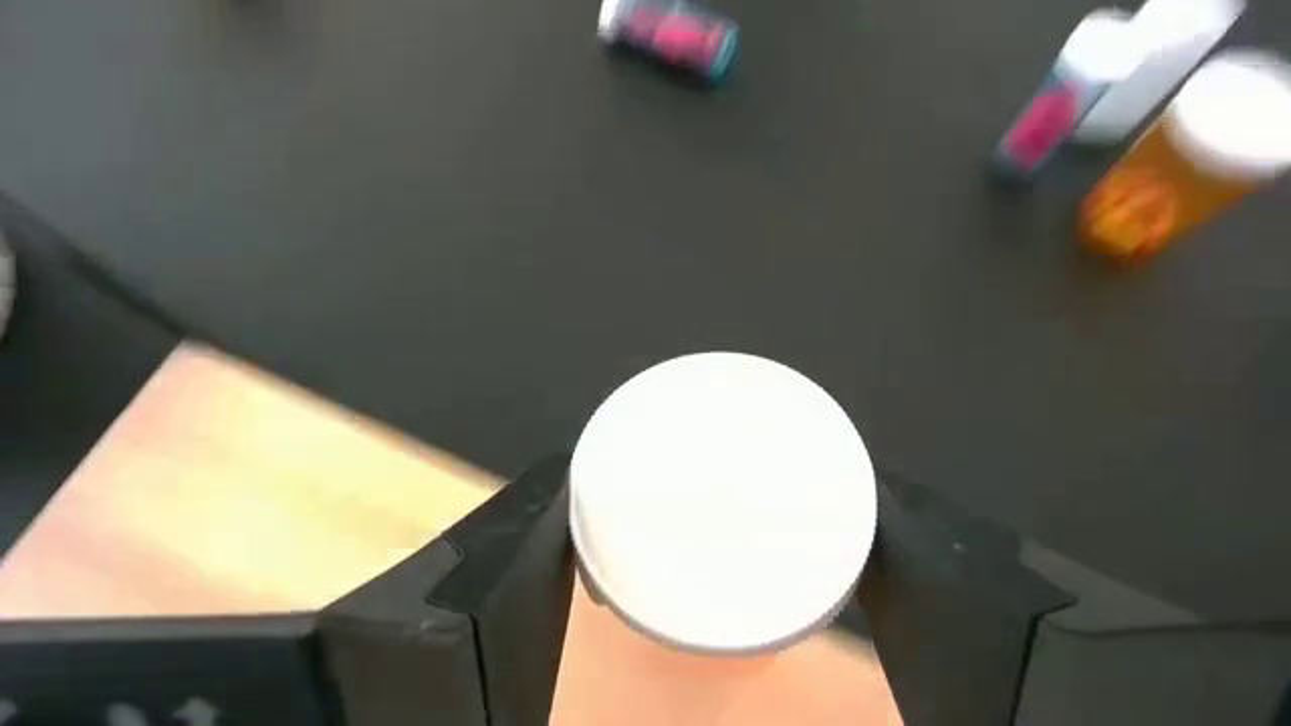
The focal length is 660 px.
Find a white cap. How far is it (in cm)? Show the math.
Location: (723, 521)
Opposite edges: (716, 353), (729, 651)
Size in the image = sqrt((729 - 716)^2 + (651 - 353)^2) = 298 px
Actual size ≈ 4.6 cm
Distance from the camera = focal length * actual size / size in the image = 660 * 4.6 / 298 = 10.2 cm
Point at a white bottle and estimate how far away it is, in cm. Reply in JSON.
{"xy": [1122, 109], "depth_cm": 29.3}
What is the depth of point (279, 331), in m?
0.254
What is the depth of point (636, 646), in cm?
17.5
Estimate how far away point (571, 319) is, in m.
0.261
